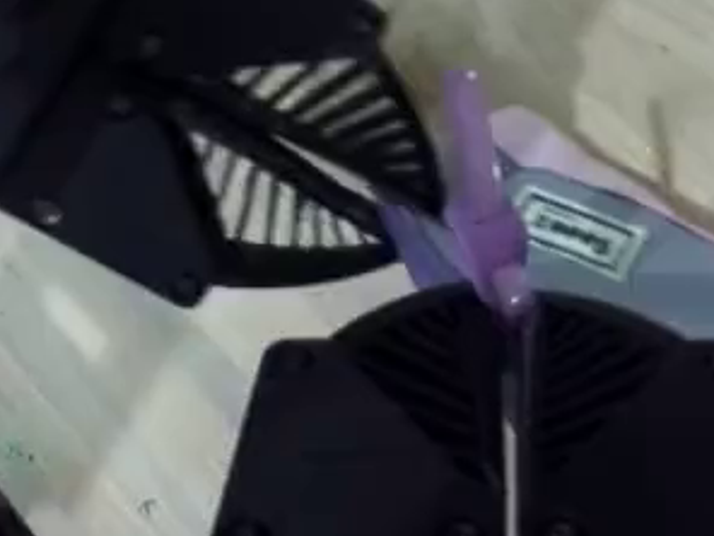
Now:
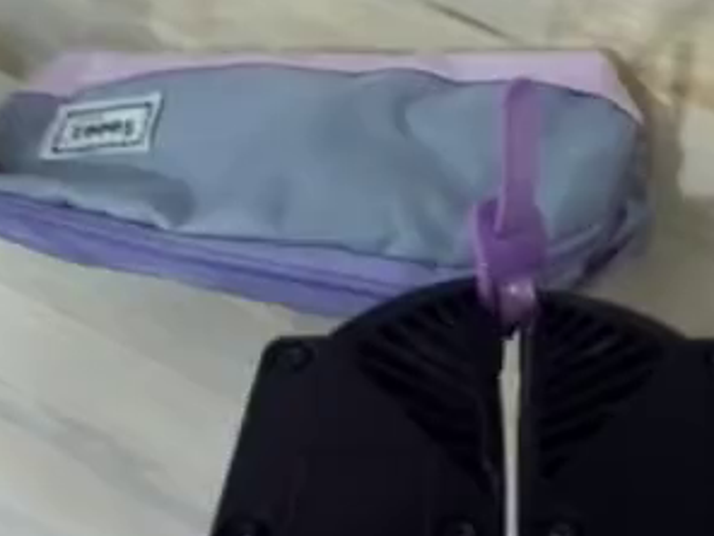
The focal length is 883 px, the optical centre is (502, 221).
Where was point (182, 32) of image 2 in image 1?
[633, 130]
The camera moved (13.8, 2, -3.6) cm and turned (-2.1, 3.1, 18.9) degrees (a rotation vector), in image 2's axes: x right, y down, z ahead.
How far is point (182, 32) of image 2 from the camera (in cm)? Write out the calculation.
Match in image 1: (633, 130)
Lens distortion: small
Without the rotation = (633, 130) rotated by (2.1, -3.1, -18.9) degrees = (544, 69)
Parallax in x = 544 - 182 = 362 px
Pixels from centre = 544 - 502 = 42 px
Depth = (focal length * move right - pixels from centre * move ahead) / parallax = (883 * 13.8 - 42 * (-3.6)) / 362 = (12185.4 - (-151.2)) / 362 = 12336.6 / 362 = 34.1 cm
